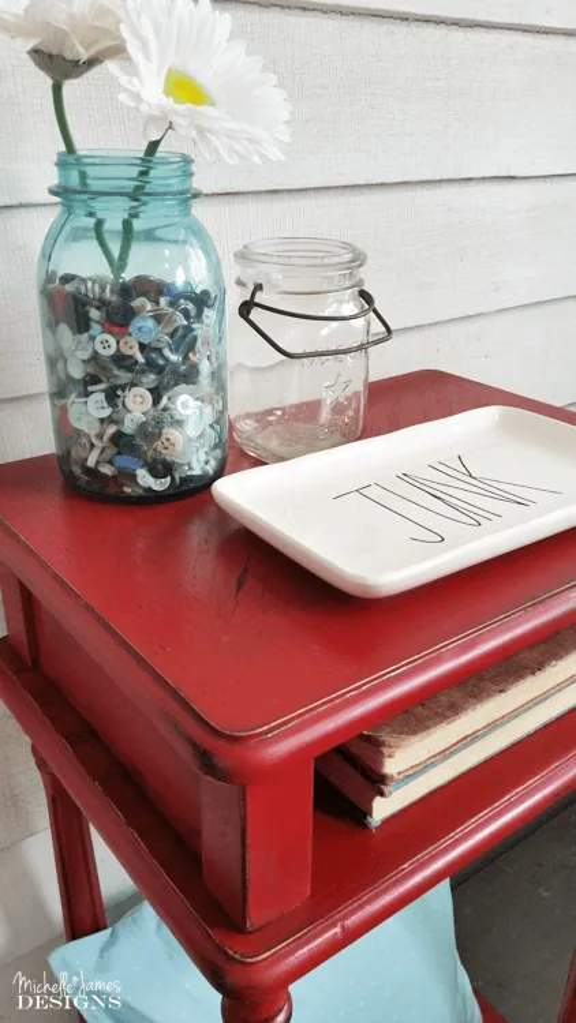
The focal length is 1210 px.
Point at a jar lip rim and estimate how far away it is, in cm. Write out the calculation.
Location: (122, 157)
Endpoints: (56, 156), (193, 161)
Apparent size = √((193 − 56)² + (161 − 156)²) = 137 px
Physical size ≈ 8.3 cm
Depth = focal length × physical size / apparent size = 1210 × 8.3 / 137 = 73.3 cm
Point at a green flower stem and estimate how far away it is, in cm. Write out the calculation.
Location: (83, 180)
Endpoints: (52, 82), (112, 270)
Apparent size = √((112 − 52)² + (270 − 82)²) = 197 px
Physical size ≈ 12.2 cm
Depth = focal length × physical size / apparent size = 1210 × 12.2 / 197 = 74.9 cm
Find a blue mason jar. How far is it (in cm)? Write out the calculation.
Location: (134, 329)
Endpoints: (120, 154), (145, 501)
Apparent size = √((145 − 120)² + (501 − 154)²) = 348 px
Physical size ≈ 22.0 cm
Depth = focal length × physical size / apparent size = 1210 × 22.0 / 348 = 76.5 cm
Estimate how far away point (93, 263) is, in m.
0.767
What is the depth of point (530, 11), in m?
1.087
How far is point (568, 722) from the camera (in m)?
0.820
